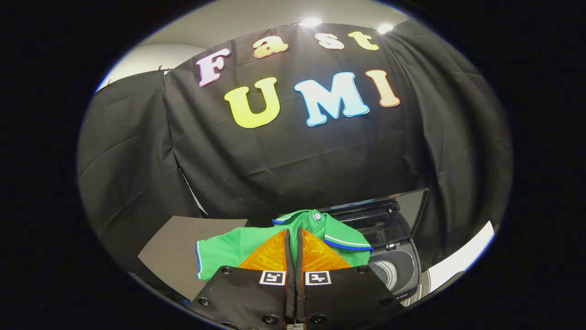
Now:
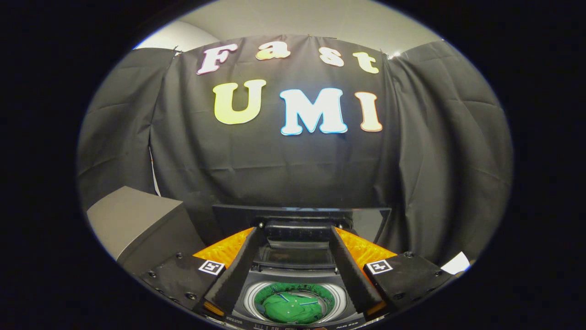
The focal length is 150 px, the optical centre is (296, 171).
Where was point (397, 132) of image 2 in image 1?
[414, 103]
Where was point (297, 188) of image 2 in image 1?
[336, 174]
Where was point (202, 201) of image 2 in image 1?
[246, 205]
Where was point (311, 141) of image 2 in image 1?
[337, 127]
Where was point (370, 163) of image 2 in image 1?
[397, 139]
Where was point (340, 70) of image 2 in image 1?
[343, 53]
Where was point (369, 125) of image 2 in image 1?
[388, 101]
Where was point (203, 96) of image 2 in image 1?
[216, 107]
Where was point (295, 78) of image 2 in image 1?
[304, 68]
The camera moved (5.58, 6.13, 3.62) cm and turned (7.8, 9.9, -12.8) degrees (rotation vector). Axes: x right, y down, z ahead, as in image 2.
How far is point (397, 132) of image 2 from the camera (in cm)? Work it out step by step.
Match in image 1: (414, 103)
Lens distortion: too large to triangulate
Estimated depth: about 74.3 cm
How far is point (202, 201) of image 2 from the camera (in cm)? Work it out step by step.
Match in image 1: (246, 205)
Lens distortion: too large to triangulate
Estimated depth: about 80.1 cm
